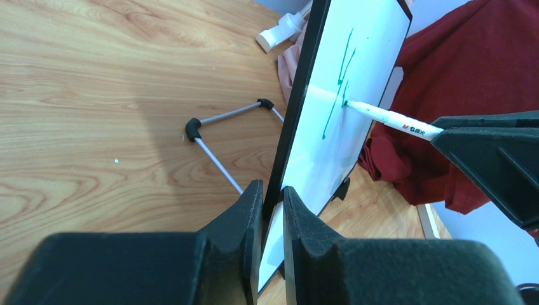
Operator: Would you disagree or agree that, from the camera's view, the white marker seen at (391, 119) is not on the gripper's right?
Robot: disagree
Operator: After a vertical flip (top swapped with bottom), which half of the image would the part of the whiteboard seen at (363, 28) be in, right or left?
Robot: right
